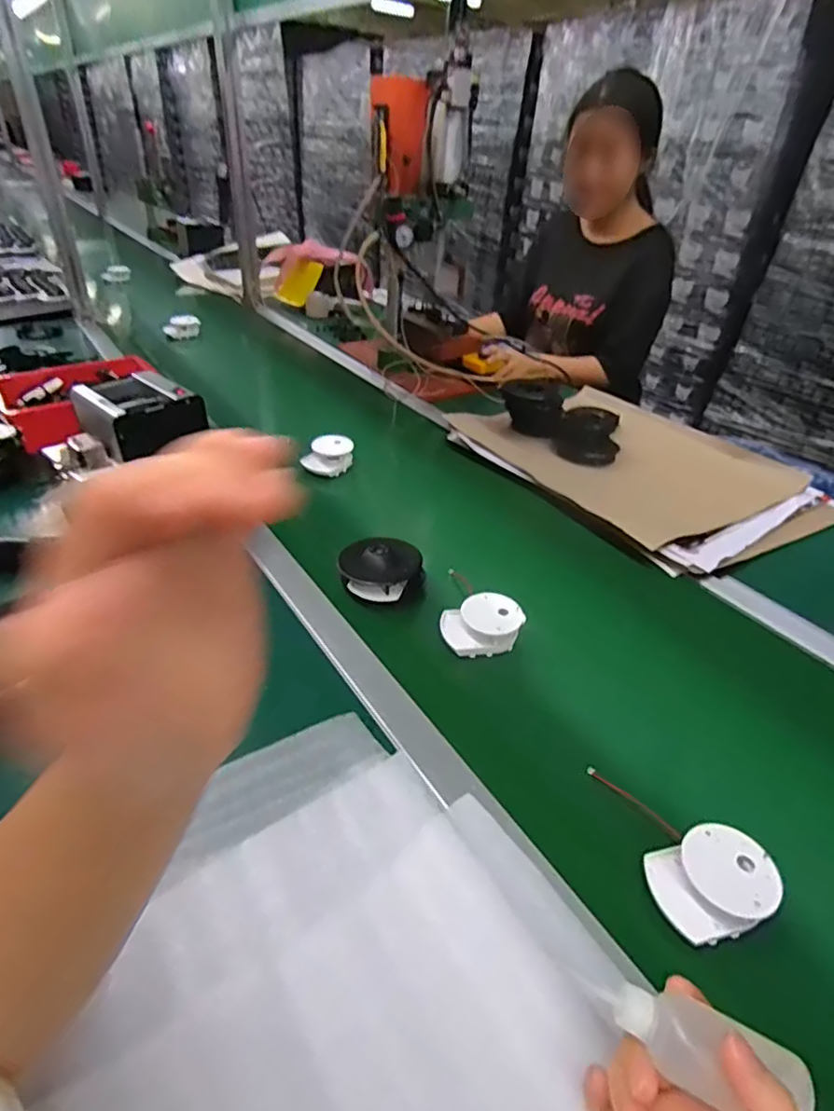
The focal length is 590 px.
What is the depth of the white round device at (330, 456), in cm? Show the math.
Endpoints: (300, 459), (353, 459)
Physical size ≈ 8.3 cm
Size in pixels = 353 - 300 = 53 px
Distance from the camera = focal length × physical size / size in pixels = 590 × 8.3 / 53 = 92.4 cm
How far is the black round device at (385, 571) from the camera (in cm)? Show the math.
Endpoints: (338, 569), (423, 569)
Physical size ≈ 10.0 cm
Size in pixels = 423 - 338 = 85 px
Distance from the camera = focal length × physical size / size in pixels = 590 × 10.0 / 85 = 69.4 cm
